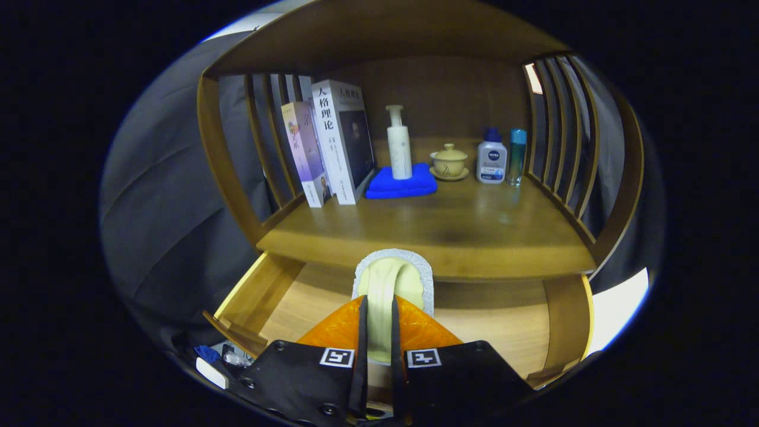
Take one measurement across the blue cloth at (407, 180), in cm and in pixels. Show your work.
Actual size ≈ 12.6 cm
Edge pixels: (369, 185), (433, 177)
Apparent size = sqrt((433 - 369)^2 + (185 - 177)^2) = 64 px
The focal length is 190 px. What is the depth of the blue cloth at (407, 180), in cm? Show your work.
Distance from the camera = focal length * actual size / apparent size = 190 * 12.6 / 64 = 37.4 cm
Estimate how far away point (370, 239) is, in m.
0.266
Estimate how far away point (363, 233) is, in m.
0.278
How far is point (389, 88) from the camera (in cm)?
35.7
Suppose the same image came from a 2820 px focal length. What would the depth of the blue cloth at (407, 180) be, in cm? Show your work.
Distance from the camera = focal length * actual size / apparent size = 2820 * 12.6 / 64 = 555.2 cm
